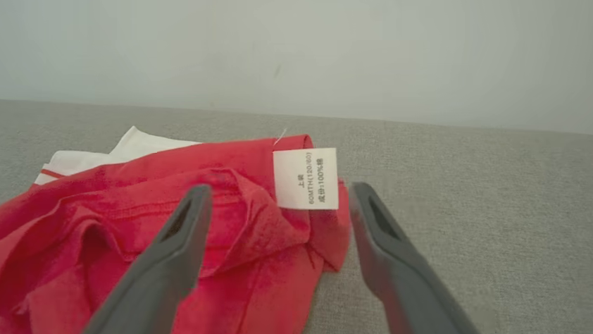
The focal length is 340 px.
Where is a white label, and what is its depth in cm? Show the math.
Pixel: (306, 178)
Edge pixels: (274, 181), (338, 178)
Apparent size = √((338 − 274)² + (181 − 178)²) = 64 px
True size ≈ 3.1 cm
Distance = focal length × true size ÷ apparent size = 340 × 3.1 ÷ 64 = 16.5 cm
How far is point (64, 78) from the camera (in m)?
0.589
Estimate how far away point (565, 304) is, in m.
0.186
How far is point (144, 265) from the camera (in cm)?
7.8
